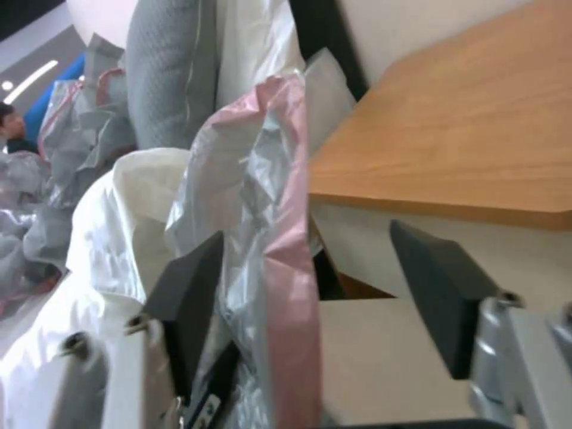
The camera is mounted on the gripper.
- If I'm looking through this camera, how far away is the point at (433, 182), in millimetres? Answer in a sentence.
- The range from the camera to the point at (433, 182) is 277 mm.
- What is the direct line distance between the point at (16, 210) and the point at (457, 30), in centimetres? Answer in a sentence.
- The actual distance between the point at (16, 210) and the point at (457, 30) is close to 93.2 cm.
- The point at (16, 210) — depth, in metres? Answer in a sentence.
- The point at (16, 210) sits 0.630 m from the camera.
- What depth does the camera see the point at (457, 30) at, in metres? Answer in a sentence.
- Measured from the camera, the point at (457, 30) is 0.505 m away.
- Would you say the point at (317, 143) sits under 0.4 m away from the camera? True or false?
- false
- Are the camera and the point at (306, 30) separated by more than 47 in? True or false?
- false
